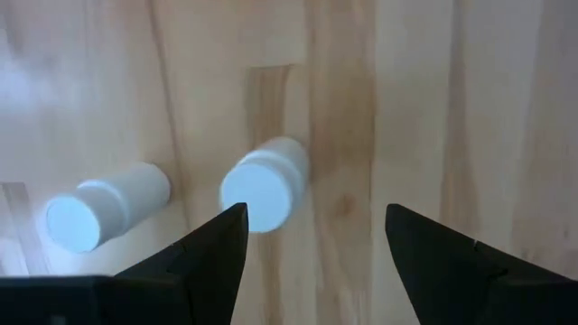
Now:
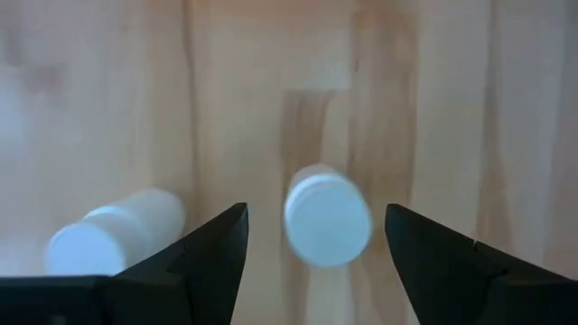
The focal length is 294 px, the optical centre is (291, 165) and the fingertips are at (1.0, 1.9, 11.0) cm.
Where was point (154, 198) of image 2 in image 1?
[138, 171]
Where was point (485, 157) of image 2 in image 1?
[449, 124]
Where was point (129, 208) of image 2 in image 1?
[113, 182]
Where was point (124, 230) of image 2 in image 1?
[104, 205]
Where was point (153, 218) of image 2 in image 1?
[133, 192]
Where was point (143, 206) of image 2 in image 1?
[126, 181]
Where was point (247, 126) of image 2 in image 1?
[215, 103]
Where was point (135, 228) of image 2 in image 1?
[116, 203]
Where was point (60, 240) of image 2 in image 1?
[50, 211]
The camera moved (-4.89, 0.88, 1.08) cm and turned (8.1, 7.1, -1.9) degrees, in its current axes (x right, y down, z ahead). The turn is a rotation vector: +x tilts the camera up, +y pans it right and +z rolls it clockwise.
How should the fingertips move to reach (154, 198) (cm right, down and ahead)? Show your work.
Match in image 1: (138, 171)
Lens distortion: small
With the camera's turn undone = (138, 171) rotated by (-8.1, -7.1, 1.9) degrees = (85, 209)
Shift in x = 85 - 154 = -69 px
Pixels from centre = 85 - 291 = -206 px
Depth = (focal length * move right - pixels from centre * move ahead) / shift = (294 * (-4.89) - (-206) * 1.08) / (-69) = (-1437.66 - (-222.48)) / (-69) = -1215.18 / (-69) = 17.6 cm
Right of the camera = (x - centre x) * depth / focal length = (154 - 291) * 17.6 / 294 = -8.2 cm
Down from the camera = (y - centre y) * depth / focal length = (198 - 165) * 17.6 / 294 = 2.0 cm
Offset = (right, down, depth) - fingertips = (-8.2, 2.0, 17.6) - (1.0, 1.9, 11.0) = (-9.2, 0.1, 6.6) cm
Between the fingers? no
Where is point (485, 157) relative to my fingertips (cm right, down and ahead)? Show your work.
Match in image 1: (449, 124)
Lens distortion: small
With the camera's turn undone = (449, 124) rotated by (-8.1, -7.1, 1.9) degrees = (404, 171)
Shift in x = 404 - 485 = -81 px
Pixels from centre = 404 - 291 = 113 px
Depth = (focal length * move right - pixels from centre * move ahead) / shift = (294 * (-4.89) - 113 * 1.08) / (-81) = (-1437.66 - 122.04) / (-81) = -1559.7 / (-81) = 19.3 cm
Right of the camera: about 12.9 cm
Down from the camera: about -0.5 cm
Offset = (right, down, depth) - fingertips = (12.9, -0.5, 19.3) - (1.0, 1.9, 11.0) = (11.9, -2.4, 8.3) cm
Between the fingers? no
